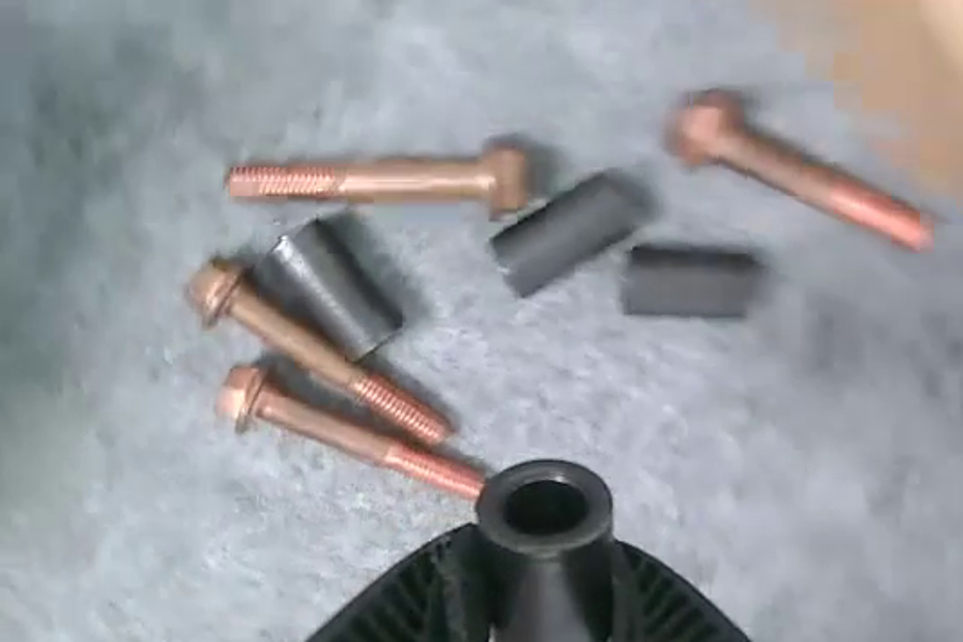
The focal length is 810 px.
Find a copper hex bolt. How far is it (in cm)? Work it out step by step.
Location: (245, 398)
Opposite edges: (219, 390), (460, 462)
Apparent size = sqrt((460 - 219)**2 + (462 - 390)**2) = 252 px
Actual size ~ 6.8 cm
Depth = focal length * actual size / apparent size = 810 * 6.8 / 252 = 21.9 cm
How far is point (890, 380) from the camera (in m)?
0.239
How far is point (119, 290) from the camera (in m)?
0.218
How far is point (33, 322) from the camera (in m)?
0.219
